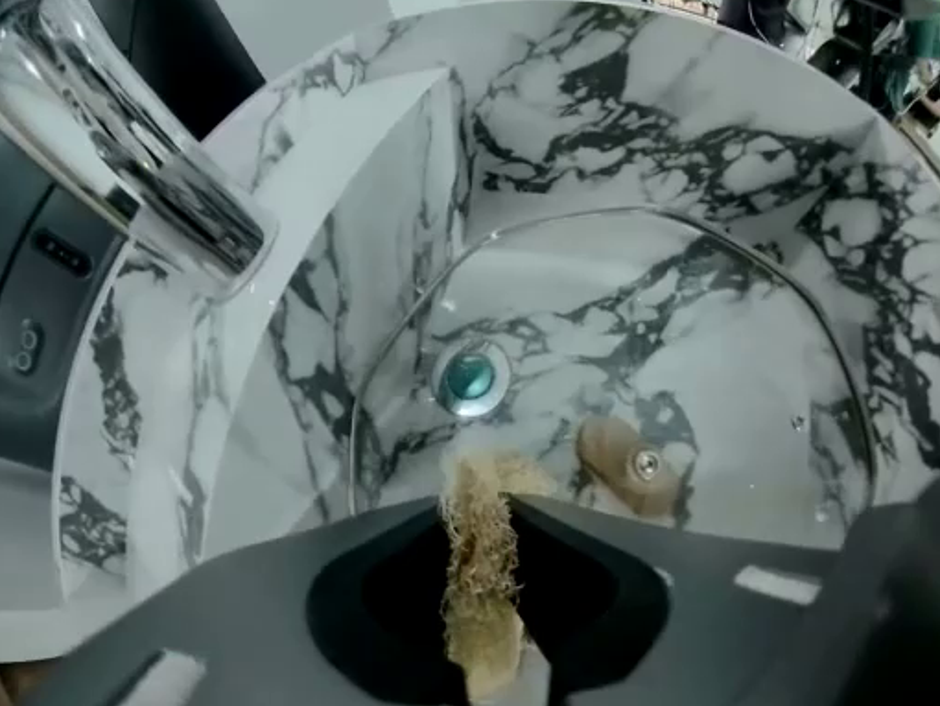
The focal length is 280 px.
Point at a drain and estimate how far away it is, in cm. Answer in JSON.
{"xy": [472, 375], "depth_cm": 20.3}
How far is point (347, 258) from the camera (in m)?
0.115
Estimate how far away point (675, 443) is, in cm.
15.9
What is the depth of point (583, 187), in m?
0.229
